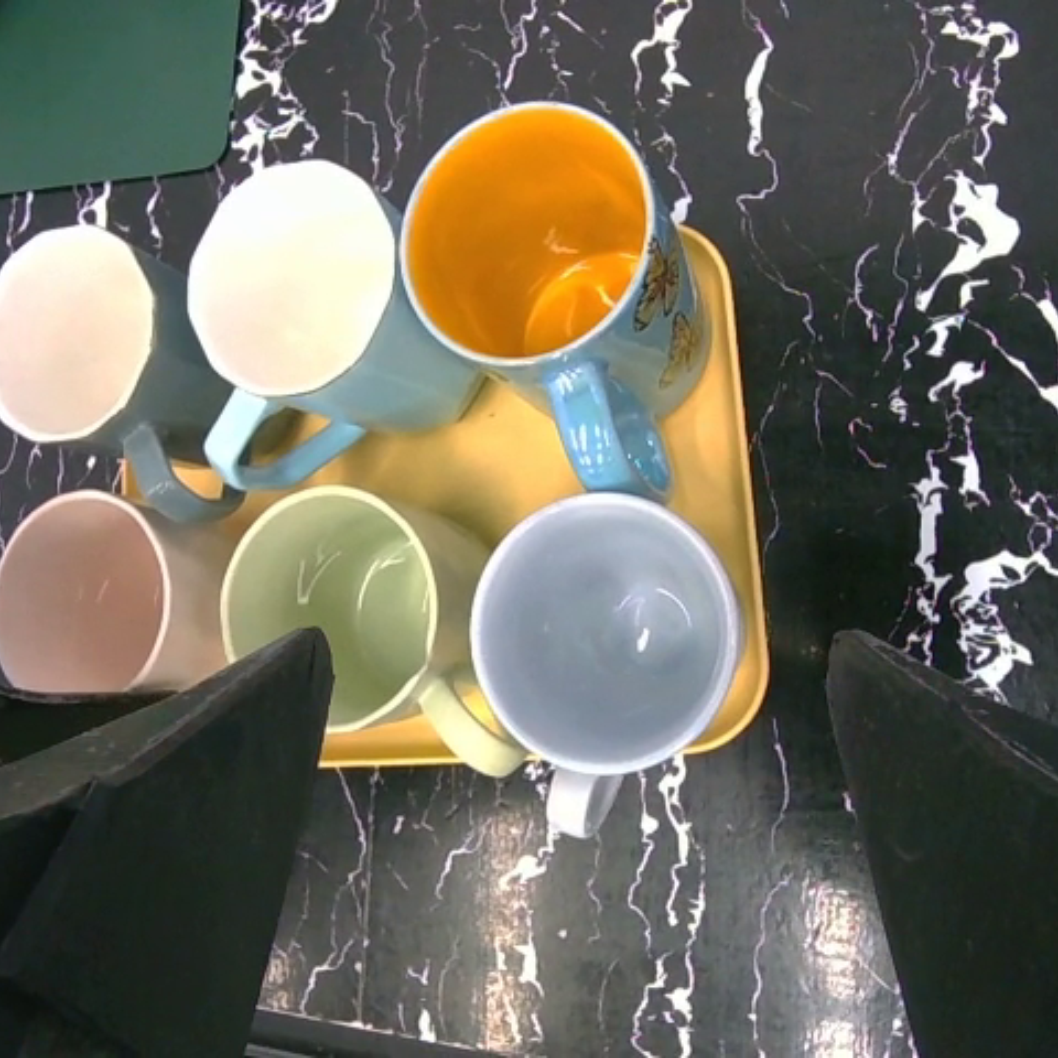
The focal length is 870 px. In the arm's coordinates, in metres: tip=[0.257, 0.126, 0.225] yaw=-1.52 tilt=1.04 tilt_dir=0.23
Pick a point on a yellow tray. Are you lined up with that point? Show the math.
Yellow tray: pixel (492, 468)
Where the gripper would land if it went straight down: (703, 656)
Error right in the image: about -0.106 m
Error up in the image: about 0.084 m
Image right, in the arm's axes = (cos(yaw), sin(yaw)) = (cos(-1.52), sin(-1.52)) = (0.051, -0.999)
Image up, in the arm's axes = (-sin(yaw), cos(yaw)) = (0.999, 0.051)
Move = error right * image right + error up * image up = -0.106 * (0.051, -0.999) + 0.084 * (0.999, 0.051) = (0.079, 0.110) m
Target = tip + move = (0.257, 0.126) + (0.079, 0.110) = (0.336, 0.236) m
Distance to move = sqrt(0.079^2 + 0.110^2) = 0.135 m
Lined up (within 0.02 m)? 0.135 >= 0.02, so no
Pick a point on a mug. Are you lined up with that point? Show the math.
Mug: pixel (545, 270)
Where the gripper would land if it went straight down: (703, 656)
Error right in the image: about -0.071 m
Error up in the image: about 0.162 m
Image right, in the arm's axes = (cos(yaw), sin(yaw)) = (cos(-1.52), sin(-1.52)) = (0.051, -0.999)
Image up, in the arm's axes = (-sin(yaw), cos(yaw)) = (0.999, 0.051)
Move = error right * image right + error up * image up = -0.071 * (0.051, -0.999) + 0.162 * (0.999, 0.051) = (0.158, 0.079) m
Target = tip + move = (0.257, 0.126) + (0.158, 0.079) = (0.415, 0.205) m
Distance to move = sqrt(0.158^2 + 0.079^2) = 0.177 m
Lined up (within 0.02 m)? 0.177 >= 0.02, so no
